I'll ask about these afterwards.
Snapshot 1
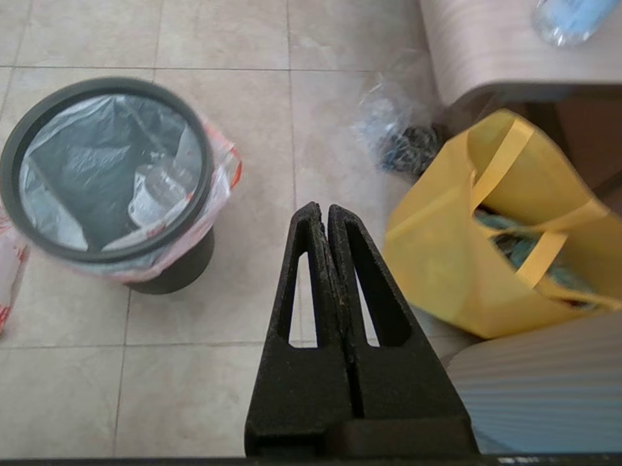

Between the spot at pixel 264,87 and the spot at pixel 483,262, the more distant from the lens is the spot at pixel 264,87.
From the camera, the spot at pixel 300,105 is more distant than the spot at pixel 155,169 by 0.31 meters.
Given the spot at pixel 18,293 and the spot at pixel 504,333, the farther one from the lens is the spot at pixel 18,293.
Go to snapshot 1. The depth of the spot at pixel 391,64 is 0.95 meters.
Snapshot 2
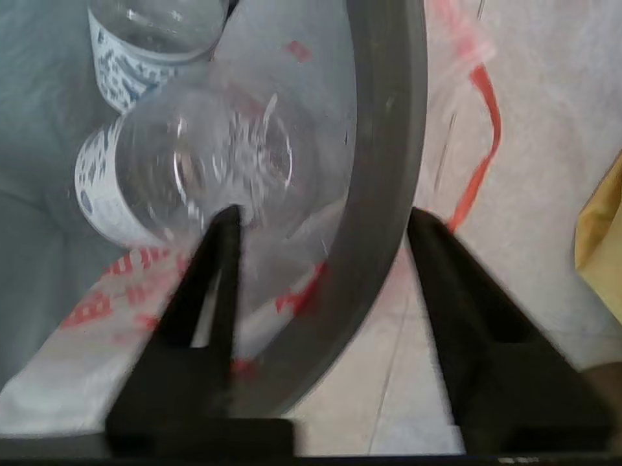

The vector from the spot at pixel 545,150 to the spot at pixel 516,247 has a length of 0.10 meters.
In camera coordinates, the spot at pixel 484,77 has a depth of 0.38 meters.
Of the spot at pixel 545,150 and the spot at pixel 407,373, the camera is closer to the spot at pixel 545,150.
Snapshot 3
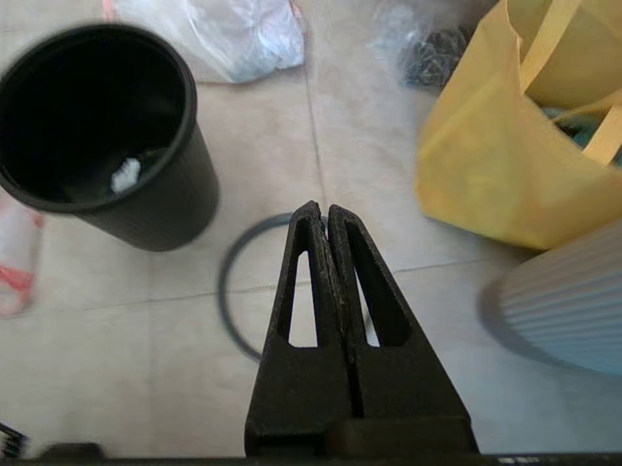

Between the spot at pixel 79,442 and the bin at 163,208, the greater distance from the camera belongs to the spot at pixel 79,442.
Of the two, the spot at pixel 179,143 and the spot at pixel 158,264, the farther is the spot at pixel 158,264.
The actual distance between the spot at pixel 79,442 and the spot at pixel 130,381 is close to 0.11 meters.
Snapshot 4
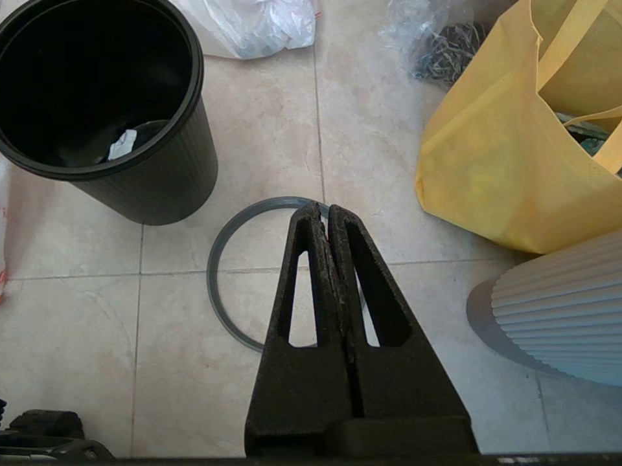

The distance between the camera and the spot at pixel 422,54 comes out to 0.74 meters.
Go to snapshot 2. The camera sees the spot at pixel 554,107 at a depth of 0.39 meters.
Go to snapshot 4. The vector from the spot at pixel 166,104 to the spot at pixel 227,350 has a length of 0.42 meters.
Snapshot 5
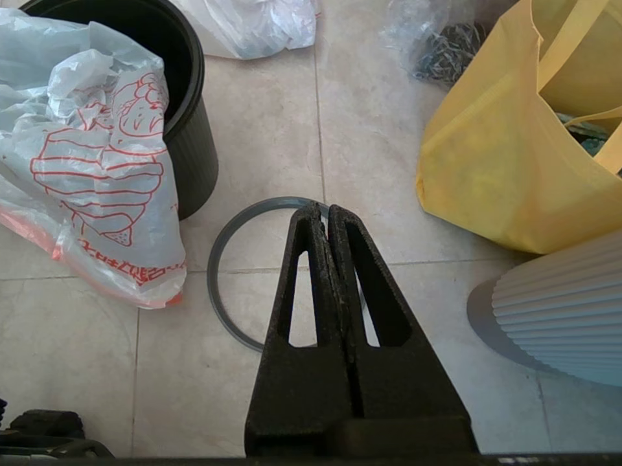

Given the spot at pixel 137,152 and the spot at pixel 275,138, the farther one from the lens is the spot at pixel 275,138.
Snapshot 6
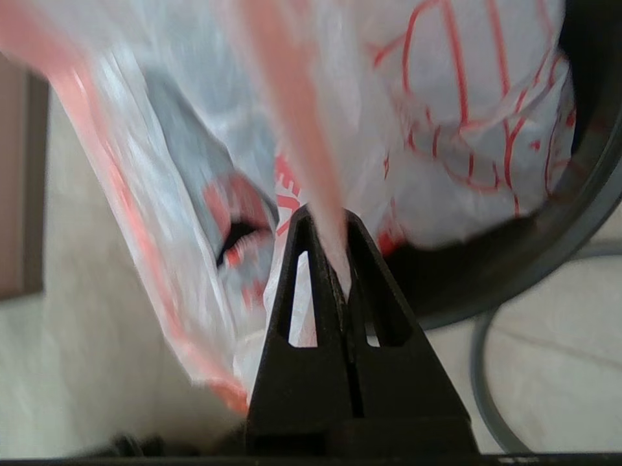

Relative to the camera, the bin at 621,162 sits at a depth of 0.16 meters.
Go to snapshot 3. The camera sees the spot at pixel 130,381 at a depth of 0.63 meters.
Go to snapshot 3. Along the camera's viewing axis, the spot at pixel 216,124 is 0.76 meters out.
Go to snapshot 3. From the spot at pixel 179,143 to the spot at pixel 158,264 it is 0.30 meters.
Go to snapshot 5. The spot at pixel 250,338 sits 0.64 meters from the camera.
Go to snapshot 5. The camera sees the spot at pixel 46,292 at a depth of 0.64 meters.
